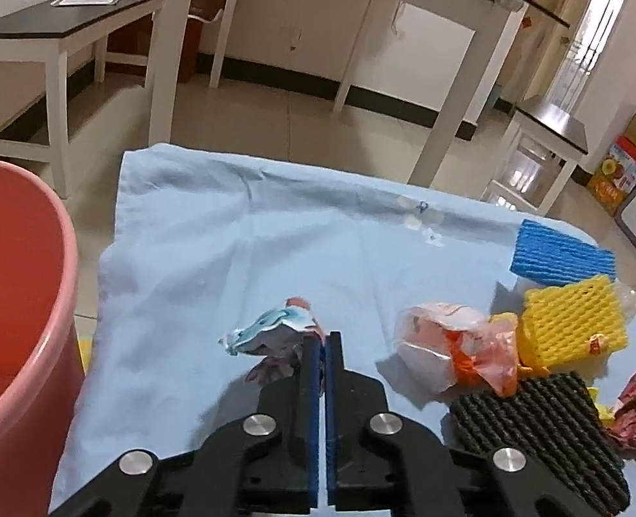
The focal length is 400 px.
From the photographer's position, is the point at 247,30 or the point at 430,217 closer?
the point at 430,217

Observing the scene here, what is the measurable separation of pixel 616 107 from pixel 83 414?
10.048 ft

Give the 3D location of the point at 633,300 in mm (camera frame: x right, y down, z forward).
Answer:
(249, 36, 242)

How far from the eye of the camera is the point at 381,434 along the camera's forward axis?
0.076 meters

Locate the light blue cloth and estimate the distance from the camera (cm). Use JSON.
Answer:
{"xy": [255, 239], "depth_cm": 26.3}

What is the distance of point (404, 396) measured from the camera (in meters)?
0.211

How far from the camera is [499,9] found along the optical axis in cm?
60.5

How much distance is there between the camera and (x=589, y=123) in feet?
7.396

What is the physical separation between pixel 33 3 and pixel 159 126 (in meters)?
0.713

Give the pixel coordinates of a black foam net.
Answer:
[539, 432]

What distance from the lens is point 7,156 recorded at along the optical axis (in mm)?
863

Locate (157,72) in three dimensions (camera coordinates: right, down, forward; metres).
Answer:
(-0.309, -0.355, 0.662)

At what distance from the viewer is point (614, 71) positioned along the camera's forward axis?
1.981 meters

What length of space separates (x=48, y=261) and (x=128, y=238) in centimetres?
5.3

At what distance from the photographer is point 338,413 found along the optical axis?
8.8cm

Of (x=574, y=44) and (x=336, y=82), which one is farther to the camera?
(x=574, y=44)

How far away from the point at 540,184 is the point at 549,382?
6.829 feet

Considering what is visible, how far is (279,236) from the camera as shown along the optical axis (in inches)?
10.77

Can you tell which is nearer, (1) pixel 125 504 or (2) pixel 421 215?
(1) pixel 125 504
